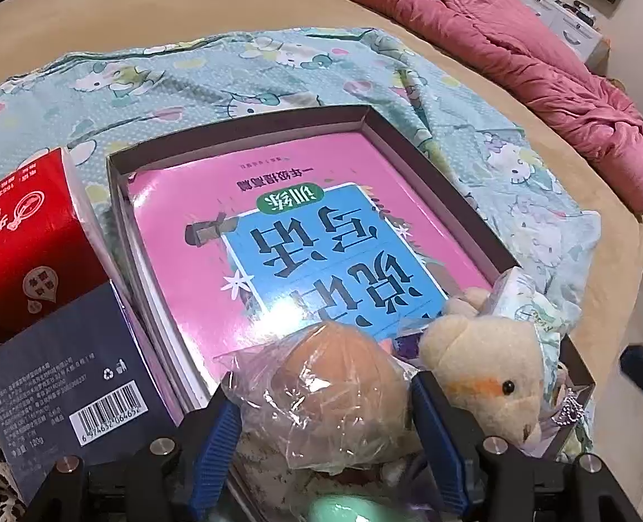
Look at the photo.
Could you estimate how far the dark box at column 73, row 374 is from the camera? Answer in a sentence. Judging by eye, the dark box at column 73, row 374 is 3.6 inches from the camera.
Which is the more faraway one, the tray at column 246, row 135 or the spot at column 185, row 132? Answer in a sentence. Out of the tray at column 246, row 135 and the spot at column 185, row 132, the one further from the camera is the tray at column 246, row 135.
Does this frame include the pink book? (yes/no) Yes.
